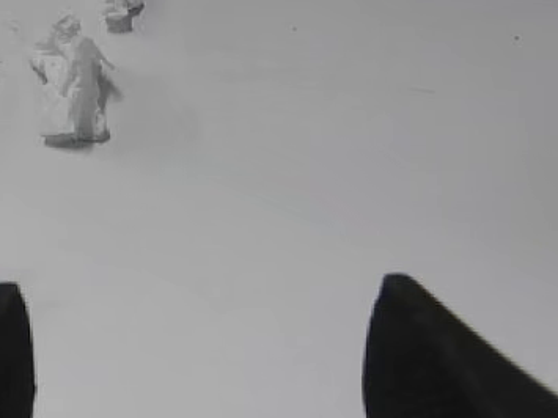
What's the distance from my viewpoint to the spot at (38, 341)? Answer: about 0.332m
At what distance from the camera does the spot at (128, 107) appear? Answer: about 0.424m
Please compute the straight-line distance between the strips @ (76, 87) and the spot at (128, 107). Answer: about 0.039m
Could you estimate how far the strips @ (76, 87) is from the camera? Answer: about 0.393m
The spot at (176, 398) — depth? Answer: about 0.328m
